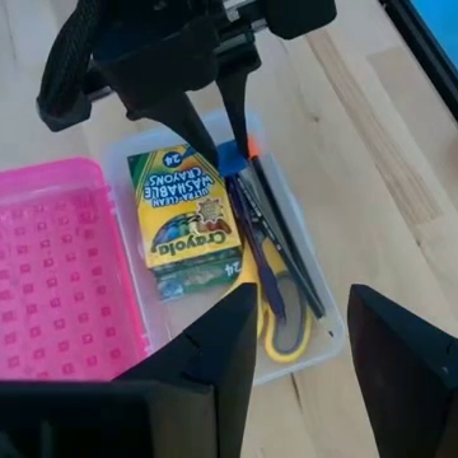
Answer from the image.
sideways alignment to the open pink lid at column 22, row 280 - left: 20 centimeters
forward reach from the gripper tips to the open pink lid at column 22, row 280 - 19 centimeters
